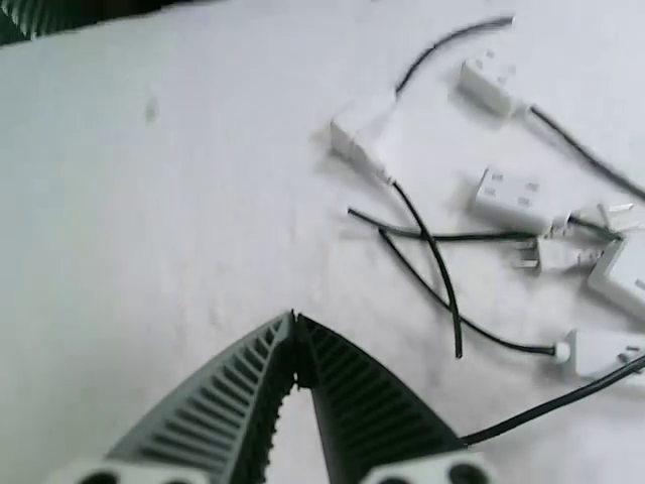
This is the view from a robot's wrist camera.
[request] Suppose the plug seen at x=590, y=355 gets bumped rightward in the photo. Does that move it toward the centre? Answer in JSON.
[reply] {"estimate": "no"}
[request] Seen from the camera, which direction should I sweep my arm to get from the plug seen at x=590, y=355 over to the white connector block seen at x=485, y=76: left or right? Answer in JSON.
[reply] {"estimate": "left"}
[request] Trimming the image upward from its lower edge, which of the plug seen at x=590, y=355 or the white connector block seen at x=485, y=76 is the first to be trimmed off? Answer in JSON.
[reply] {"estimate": "the plug"}
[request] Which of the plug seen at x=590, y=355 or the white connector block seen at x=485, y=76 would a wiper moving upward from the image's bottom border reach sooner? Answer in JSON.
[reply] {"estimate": "the plug"}
